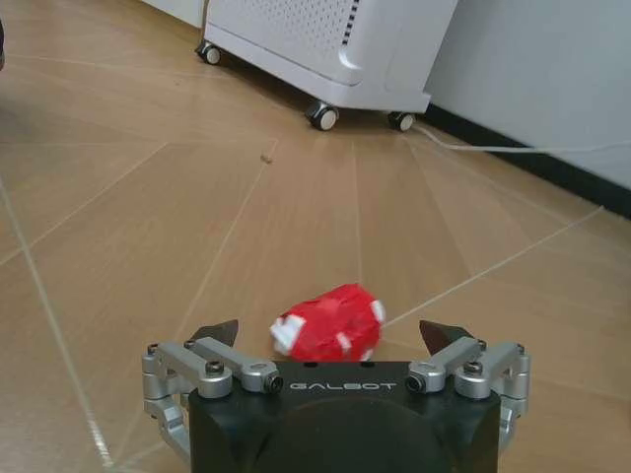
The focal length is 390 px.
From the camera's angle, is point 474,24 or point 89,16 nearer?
point 474,24

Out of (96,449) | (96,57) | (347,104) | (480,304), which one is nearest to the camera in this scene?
(96,449)

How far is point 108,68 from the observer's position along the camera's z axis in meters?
0.79

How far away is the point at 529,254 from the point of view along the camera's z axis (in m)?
0.55

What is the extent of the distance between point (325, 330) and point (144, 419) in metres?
0.12

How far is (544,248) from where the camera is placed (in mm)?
581

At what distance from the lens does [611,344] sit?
0.41 meters

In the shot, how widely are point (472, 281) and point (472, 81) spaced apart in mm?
802

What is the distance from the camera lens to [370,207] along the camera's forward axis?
1.772ft

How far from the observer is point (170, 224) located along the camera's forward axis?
38.2 centimetres

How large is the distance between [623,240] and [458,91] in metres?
0.57

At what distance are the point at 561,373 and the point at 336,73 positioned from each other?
613mm

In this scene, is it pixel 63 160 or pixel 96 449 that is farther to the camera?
pixel 63 160

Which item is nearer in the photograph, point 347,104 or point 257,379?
point 257,379

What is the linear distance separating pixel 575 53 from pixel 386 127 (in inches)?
17.26

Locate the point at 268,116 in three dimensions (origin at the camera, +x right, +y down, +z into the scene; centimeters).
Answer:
(-8.5, -25.2, 79.0)

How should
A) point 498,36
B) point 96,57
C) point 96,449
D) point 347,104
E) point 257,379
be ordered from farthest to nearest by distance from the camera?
point 498,36, point 96,57, point 347,104, point 96,449, point 257,379

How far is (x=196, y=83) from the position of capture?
0.87 metres

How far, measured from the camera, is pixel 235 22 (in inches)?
37.17

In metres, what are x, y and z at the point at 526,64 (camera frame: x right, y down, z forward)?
(0.529, -0.427, 0.932)

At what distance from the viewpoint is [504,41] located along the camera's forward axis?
961 millimetres

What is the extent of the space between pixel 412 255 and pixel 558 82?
0.74 metres

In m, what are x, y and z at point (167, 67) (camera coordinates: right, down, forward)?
(-0.344, -0.414, 0.923)
